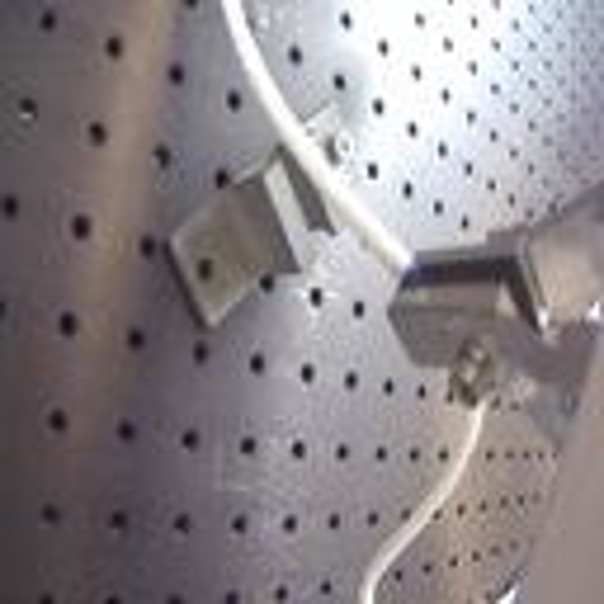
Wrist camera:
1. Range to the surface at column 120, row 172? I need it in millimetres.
~162 millimetres.
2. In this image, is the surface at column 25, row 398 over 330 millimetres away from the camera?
No.
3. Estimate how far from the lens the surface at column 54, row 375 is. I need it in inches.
~5.9 inches.
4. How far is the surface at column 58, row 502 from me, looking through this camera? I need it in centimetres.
~15.0 centimetres.
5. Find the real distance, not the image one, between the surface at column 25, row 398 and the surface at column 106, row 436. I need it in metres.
~0.030 metres.
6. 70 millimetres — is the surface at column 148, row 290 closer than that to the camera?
No.
